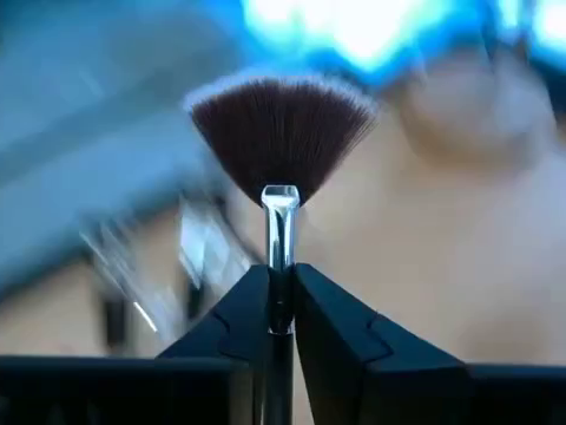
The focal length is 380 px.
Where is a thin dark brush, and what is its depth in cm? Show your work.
Position in the image: (283, 124)
Edge pixels: (281, 78), (281, 183)
Span in pixels = 183 − 78 = 105 px
Physical span ≈ 2.7 cm
Distance from the camera = focal length × physical span ÷ span in pixels = 380 × 2.7 ÷ 105 = 9.8 cm
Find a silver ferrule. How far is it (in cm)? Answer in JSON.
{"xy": [281, 200], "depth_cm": 8.8}
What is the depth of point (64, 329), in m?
0.30
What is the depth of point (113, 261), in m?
0.33
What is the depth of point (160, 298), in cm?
30.7
